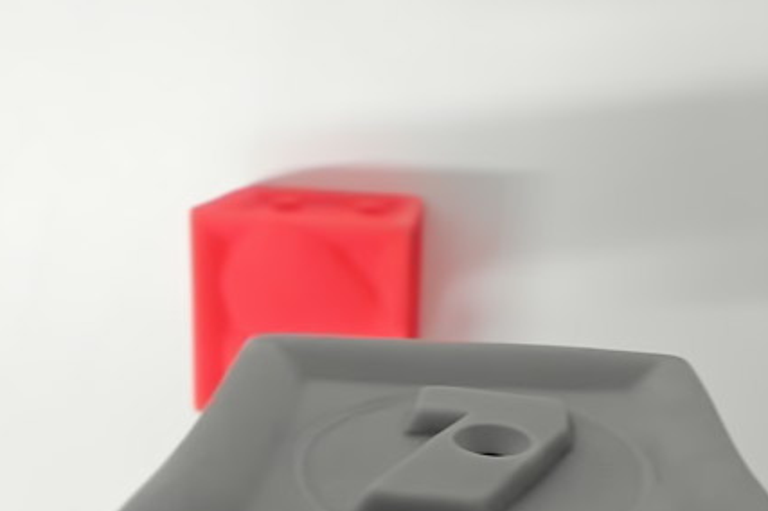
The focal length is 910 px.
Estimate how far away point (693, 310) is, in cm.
28.3
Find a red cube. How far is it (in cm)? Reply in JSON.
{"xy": [286, 259], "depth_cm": 22.8}
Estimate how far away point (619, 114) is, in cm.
26.7
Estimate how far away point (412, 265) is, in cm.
24.1
